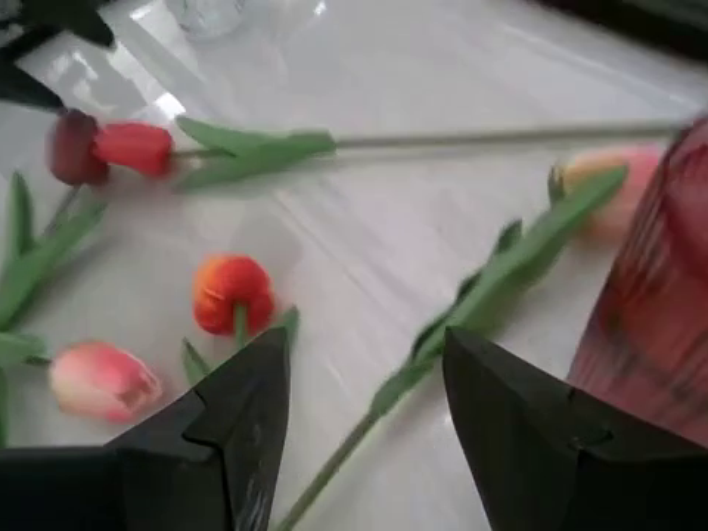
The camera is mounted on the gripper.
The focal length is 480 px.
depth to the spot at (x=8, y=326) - 24.5 centimetres
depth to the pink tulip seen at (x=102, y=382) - 18.1 centimetres
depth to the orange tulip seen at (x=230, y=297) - 19.6 centimetres
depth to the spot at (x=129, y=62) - 38.4 centimetres
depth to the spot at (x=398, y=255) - 22.1 centimetres
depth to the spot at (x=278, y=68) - 32.6 centimetres
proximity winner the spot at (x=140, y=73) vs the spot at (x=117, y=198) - the spot at (x=117, y=198)
